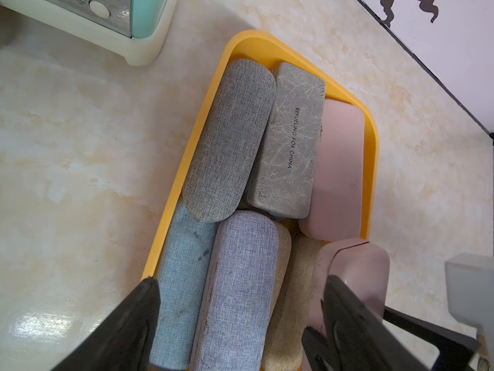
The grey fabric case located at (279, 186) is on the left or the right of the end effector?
Right.

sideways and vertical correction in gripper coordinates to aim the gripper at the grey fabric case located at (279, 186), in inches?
Right: 1.7 inches, then down: 1.5 inches.

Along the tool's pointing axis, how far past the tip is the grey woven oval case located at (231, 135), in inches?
About 5.5 inches.

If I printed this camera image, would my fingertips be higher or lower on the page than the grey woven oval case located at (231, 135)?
Lower.

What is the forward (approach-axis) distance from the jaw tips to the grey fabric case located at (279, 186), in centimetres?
About 13.8 centimetres.

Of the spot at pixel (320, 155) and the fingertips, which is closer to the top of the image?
The spot at pixel (320, 155).

